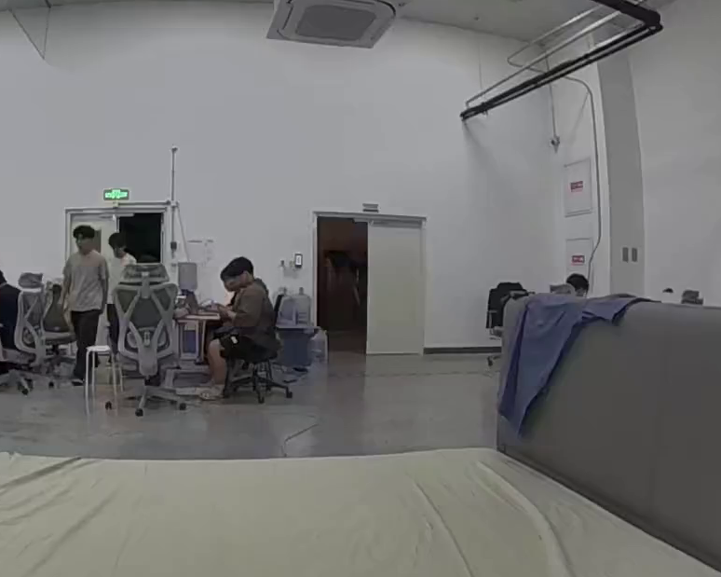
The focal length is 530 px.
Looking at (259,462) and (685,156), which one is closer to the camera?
(259,462)

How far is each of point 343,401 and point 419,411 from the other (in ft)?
2.466

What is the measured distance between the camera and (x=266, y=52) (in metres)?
7.418

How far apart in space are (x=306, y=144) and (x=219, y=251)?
6.605 ft

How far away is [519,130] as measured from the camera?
336.50 inches

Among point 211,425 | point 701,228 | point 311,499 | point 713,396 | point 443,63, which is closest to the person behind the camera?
point 713,396

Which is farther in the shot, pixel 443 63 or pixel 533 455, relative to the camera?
pixel 443 63

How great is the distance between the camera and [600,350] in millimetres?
1278

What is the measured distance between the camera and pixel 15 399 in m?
3.996

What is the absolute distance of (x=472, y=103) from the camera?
8.266 metres

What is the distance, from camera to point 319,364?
6.769m

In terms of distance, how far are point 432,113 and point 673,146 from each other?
3.758 metres

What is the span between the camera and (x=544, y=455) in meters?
1.458

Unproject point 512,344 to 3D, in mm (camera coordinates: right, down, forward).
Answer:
(478, 167, 1623)

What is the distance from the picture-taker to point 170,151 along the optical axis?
7.042 metres

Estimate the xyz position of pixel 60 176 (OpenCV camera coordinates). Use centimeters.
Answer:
(-416.5, -166.8, 657.2)

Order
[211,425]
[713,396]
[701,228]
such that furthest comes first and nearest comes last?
[701,228] > [211,425] > [713,396]

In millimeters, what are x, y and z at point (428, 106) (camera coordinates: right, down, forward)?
(1143, -2850, 8120)

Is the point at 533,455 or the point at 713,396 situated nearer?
the point at 713,396

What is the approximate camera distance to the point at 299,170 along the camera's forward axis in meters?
7.574

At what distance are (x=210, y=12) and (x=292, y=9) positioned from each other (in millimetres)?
3977

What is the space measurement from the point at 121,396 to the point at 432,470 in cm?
359.8

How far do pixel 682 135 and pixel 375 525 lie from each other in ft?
25.915
